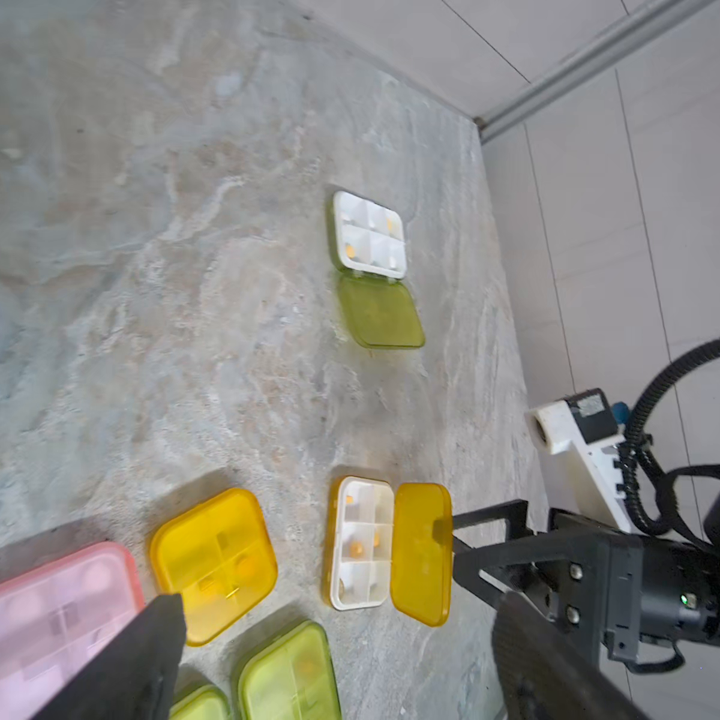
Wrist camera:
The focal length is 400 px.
Swiping the pink-lidded pillbox seen at <41, 623> away from the gripper: left or right, from the camera's view? Answer: left
If the gripper was sweeping rightward in the camera view to line up with the pink-lidded pillbox seen at <41, 623> and stopped now, which describes its error, stopped short or overshot? Answer: overshot
